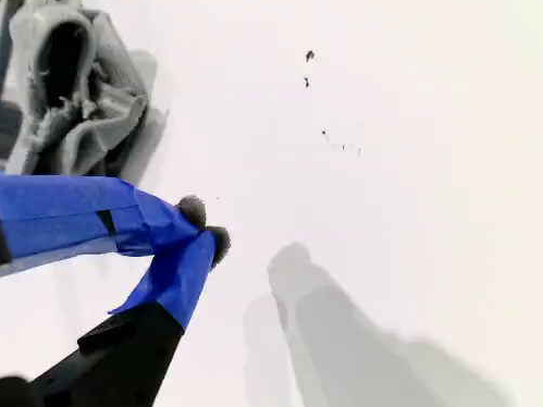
Of the two, pixel (x=540, y=160) and pixel (x=270, y=93), the one nearest the camera is pixel (x=540, y=160).
From the lens, pixel (x=451, y=389) is about 10.6 cm away.
Pixel (x=451, y=389) and pixel (x=286, y=246) sit about 6.1 cm from each other.
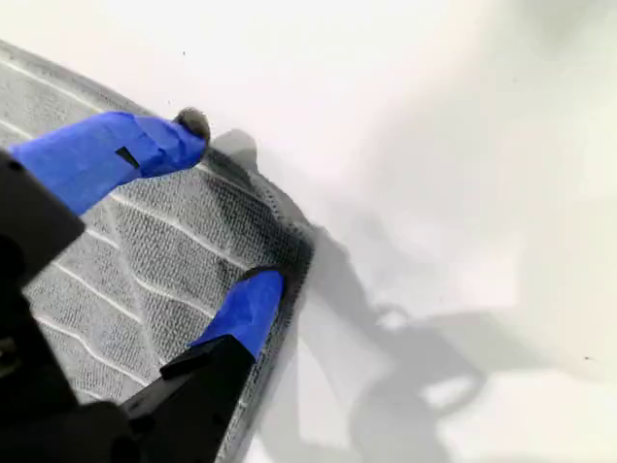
Of the two, the towel seen at (x=145, y=262) and pixel (x=516, y=83), the one nearest the camera is pixel (x=516, y=83).
From the lens, pixel (x=296, y=445) is about 17.6 cm away.
Pixel (x=463, y=43) and the towel seen at (x=145, y=262) sit about 13.6 cm from each other.
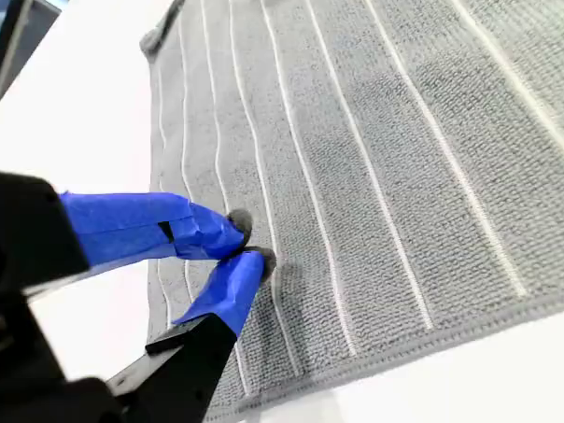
Of the two, pixel (x=309, y=292) and pixel (x=506, y=327), the one nearest the camera is pixel (x=506, y=327).
From the lens, pixel (x=488, y=166) is about 12.1 cm away.
The towel seen at (x=382, y=176) and pixel (x=471, y=355) sit about 6.1 cm from each other.
